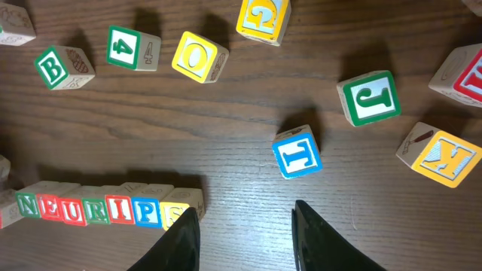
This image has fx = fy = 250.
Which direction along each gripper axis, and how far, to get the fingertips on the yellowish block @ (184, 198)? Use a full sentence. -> It's 4.9 cm to the left, 7.4 cm down and 10.6 cm forward.
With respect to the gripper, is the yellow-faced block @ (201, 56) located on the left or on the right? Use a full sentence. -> To bring the tool in line with the yellow-faced block @ (201, 56), nudge it left.
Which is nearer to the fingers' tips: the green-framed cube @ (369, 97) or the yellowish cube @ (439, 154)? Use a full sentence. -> Of the two candidates, the green-framed cube @ (369, 97) and the yellowish cube @ (439, 154), the one nearest the TCP is the green-framed cube.
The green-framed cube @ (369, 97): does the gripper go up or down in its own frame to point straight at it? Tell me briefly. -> The gripper should go up.
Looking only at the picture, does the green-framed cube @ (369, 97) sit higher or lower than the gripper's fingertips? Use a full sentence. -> The green-framed cube @ (369, 97) is higher in the picture.
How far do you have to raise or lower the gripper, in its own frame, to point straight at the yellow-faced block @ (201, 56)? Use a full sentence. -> The gripper-frame vertical offset from the gripper line to the yellow-faced block @ (201, 56) comes out to 4.9 cm up.
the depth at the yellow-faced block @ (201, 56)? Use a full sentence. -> The camera sees the yellow-faced block @ (201, 56) at a depth of 18.1 cm.
